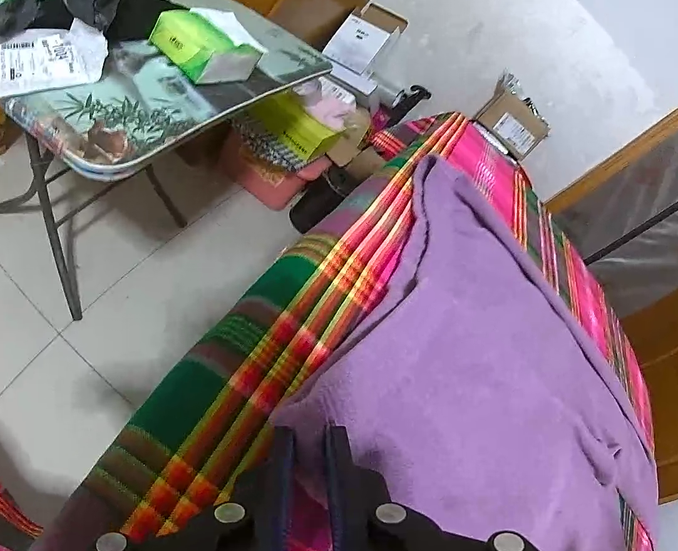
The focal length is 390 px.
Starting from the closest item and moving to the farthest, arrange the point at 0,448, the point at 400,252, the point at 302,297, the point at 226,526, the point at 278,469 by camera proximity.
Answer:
the point at 226,526, the point at 278,469, the point at 302,297, the point at 400,252, the point at 0,448

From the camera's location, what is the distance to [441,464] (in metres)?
0.16

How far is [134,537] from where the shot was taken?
0.285ft

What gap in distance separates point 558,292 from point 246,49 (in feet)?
1.65

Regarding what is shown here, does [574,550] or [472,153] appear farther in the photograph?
[472,153]

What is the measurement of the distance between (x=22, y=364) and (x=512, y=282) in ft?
2.82

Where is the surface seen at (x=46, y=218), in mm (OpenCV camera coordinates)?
(-566, -138, 592)

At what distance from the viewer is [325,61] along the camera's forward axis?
0.70 meters

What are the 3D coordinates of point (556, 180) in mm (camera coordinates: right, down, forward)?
(782, -371, 1206)

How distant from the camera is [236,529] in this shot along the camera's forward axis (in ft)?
0.21

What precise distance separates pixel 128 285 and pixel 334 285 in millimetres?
789

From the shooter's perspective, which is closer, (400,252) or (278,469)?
(278,469)

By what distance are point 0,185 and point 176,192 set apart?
1.723 ft

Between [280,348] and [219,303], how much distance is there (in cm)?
82.3

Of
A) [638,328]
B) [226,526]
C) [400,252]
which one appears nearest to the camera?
[226,526]

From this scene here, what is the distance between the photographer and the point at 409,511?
7.2 centimetres

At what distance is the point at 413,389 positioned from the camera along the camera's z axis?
0.557 feet

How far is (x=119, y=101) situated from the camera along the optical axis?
1.113 ft

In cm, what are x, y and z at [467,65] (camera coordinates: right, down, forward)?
(44.2, -73.1, 112.5)

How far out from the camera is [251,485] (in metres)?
0.09

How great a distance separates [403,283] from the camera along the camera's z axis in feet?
0.72

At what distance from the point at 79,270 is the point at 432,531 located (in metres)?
0.94

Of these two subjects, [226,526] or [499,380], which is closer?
[226,526]
